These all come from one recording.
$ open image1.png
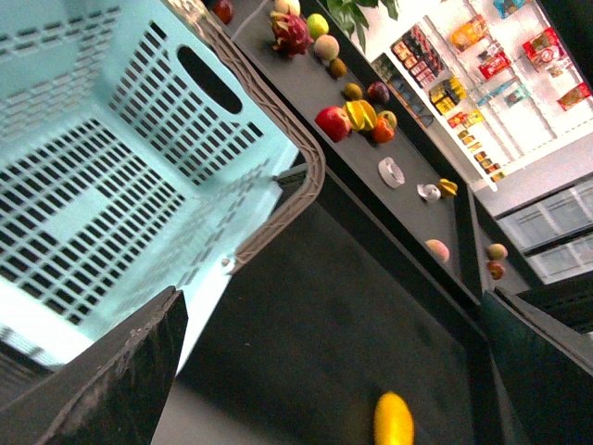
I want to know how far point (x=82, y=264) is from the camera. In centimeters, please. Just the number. 41.6
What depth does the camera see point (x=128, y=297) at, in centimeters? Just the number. 42.3
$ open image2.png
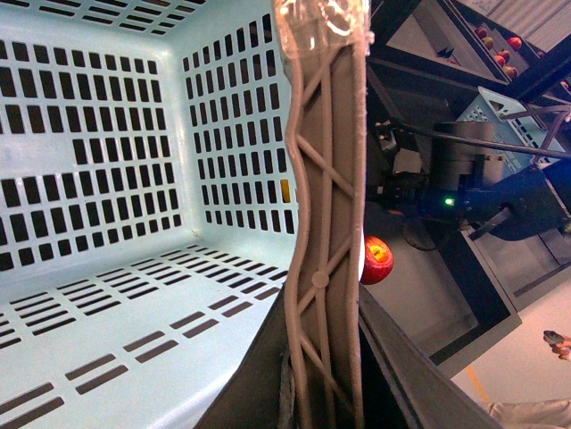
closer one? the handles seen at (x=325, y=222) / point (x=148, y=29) handles seen at (x=325, y=222)
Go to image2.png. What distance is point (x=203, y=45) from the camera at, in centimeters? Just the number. 30.2
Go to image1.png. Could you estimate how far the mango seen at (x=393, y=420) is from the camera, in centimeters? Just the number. 61.9
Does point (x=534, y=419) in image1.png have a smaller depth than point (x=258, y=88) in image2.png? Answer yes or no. yes
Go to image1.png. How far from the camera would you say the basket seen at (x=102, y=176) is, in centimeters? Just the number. 48.4
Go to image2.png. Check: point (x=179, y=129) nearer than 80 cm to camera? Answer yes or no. yes
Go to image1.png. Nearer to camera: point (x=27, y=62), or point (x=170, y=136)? point (x=27, y=62)
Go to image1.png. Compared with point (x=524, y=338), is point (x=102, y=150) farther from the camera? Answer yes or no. yes
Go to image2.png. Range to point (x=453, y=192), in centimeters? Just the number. 39.0
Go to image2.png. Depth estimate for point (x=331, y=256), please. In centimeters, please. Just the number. 7.2
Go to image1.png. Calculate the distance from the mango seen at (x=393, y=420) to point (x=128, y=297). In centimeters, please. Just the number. 47.5
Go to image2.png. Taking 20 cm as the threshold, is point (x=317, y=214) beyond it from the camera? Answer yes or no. no
